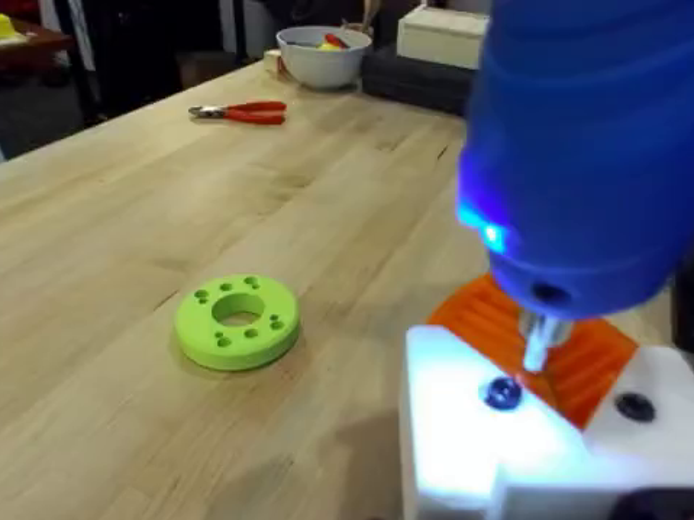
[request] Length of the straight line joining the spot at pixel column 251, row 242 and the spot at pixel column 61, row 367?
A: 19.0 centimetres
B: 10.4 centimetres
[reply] A
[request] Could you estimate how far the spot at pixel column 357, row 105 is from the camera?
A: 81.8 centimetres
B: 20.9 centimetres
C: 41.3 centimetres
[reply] A
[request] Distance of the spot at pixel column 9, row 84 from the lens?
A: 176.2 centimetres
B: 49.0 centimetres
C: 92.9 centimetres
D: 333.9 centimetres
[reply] D
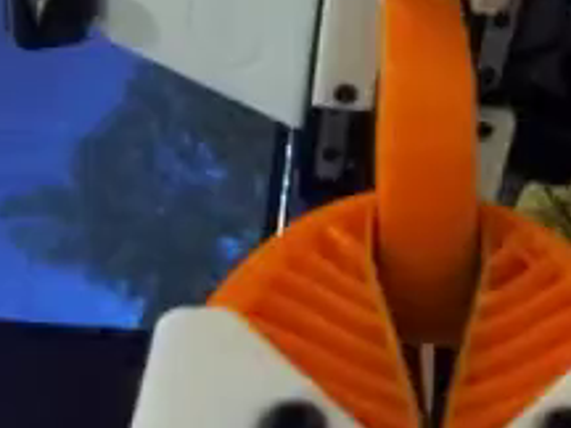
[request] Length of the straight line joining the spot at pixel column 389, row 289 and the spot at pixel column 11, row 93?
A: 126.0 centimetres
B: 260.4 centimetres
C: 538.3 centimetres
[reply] B
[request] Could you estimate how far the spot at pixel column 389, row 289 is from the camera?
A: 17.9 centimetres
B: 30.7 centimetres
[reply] A
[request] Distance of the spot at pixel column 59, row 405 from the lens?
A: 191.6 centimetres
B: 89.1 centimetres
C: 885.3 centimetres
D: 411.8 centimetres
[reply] A
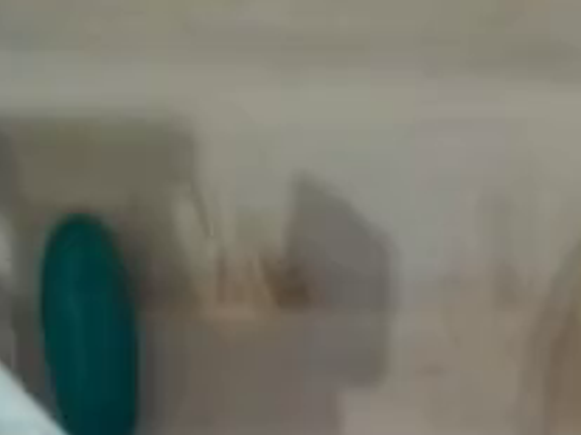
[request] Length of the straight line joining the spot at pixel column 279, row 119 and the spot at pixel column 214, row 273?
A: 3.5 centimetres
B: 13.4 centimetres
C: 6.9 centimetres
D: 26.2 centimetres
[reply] C
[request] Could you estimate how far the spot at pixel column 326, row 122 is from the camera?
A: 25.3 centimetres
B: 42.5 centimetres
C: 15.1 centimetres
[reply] B
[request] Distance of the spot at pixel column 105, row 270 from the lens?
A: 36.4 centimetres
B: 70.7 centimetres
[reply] A
